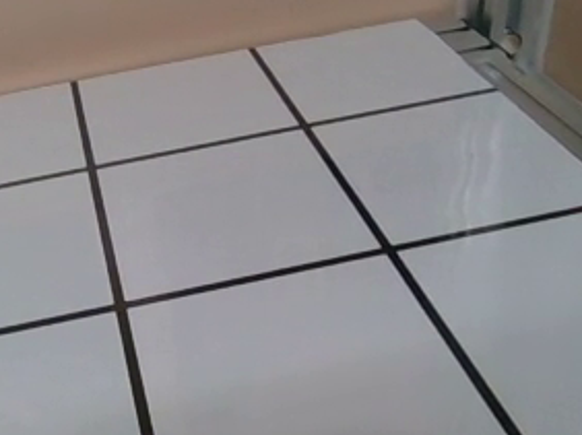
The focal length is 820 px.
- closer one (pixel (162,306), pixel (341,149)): pixel (162,306)
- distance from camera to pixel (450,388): 25cm
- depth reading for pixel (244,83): 43cm
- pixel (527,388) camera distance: 25cm
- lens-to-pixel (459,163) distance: 36cm
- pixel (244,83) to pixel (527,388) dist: 24cm
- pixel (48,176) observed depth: 36cm
